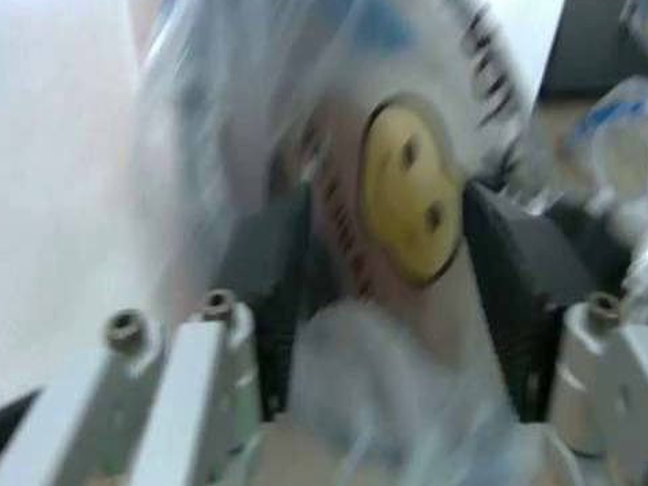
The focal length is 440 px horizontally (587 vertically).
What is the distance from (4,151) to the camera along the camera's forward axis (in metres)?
0.385

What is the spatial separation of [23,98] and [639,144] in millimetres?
911

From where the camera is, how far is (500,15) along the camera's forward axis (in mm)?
615

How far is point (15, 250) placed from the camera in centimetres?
43.1

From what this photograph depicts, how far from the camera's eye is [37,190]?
0.414 meters

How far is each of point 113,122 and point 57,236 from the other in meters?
0.105

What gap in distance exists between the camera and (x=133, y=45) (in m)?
0.379

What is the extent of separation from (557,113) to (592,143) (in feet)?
0.540

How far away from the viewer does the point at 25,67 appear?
0.361 metres

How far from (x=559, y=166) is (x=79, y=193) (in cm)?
82.8

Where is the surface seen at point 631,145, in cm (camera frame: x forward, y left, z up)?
(76.6, -56.9, 13.4)

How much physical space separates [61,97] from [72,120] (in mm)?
18

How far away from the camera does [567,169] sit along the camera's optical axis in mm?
847

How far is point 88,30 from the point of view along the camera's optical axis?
1.215ft

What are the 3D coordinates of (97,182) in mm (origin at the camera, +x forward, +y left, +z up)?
(437, 217, 44)

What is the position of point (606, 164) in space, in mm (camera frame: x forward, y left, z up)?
(770, -523, 107)

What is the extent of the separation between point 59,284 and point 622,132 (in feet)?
2.942

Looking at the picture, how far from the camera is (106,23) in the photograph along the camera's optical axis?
1.227 ft
